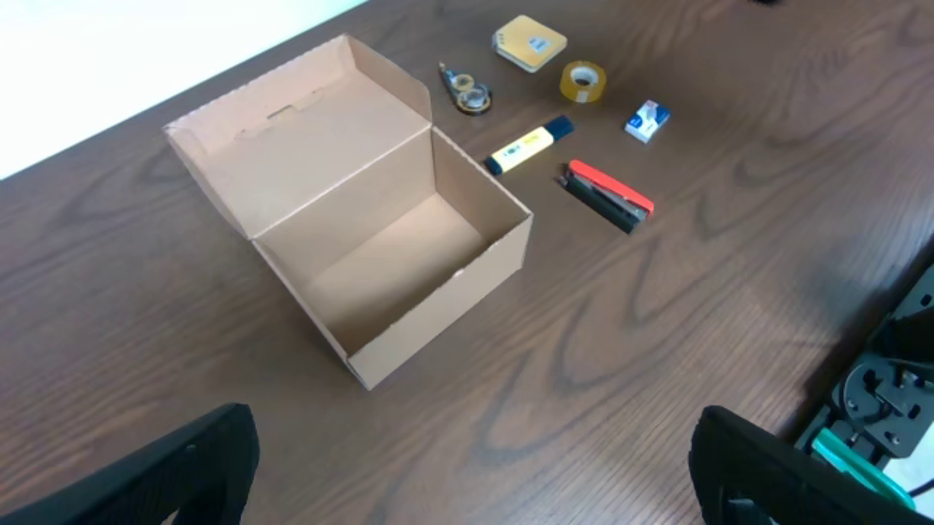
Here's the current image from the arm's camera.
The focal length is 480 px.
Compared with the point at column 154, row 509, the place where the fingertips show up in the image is higher.
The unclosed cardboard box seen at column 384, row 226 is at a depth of 19.8 in.
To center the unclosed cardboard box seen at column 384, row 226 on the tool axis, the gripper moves 3.6 in to the left and 4.5 in down.
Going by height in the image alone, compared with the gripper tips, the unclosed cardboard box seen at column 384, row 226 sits higher.
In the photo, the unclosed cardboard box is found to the left of the gripper.
